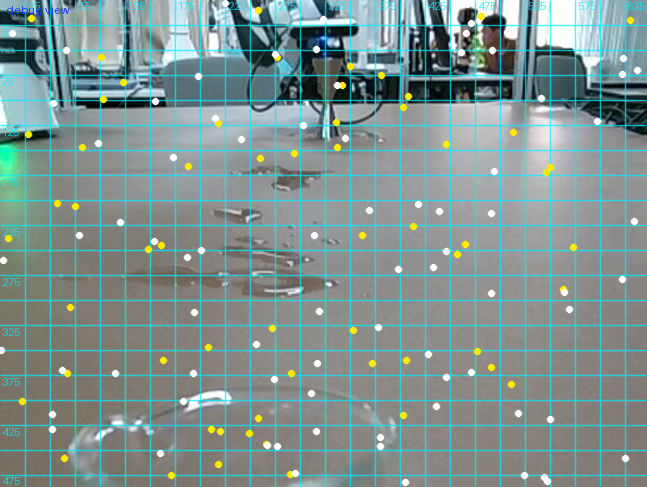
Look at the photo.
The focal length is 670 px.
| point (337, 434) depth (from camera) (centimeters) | 19.5 |
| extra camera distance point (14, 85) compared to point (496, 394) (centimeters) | 76.9 |
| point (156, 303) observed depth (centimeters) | 35.9 |
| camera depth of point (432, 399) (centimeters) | 25.3 |
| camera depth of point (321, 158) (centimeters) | 86.1 |
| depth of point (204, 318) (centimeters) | 33.6 |
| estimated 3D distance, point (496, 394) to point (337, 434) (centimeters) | 8.8 |
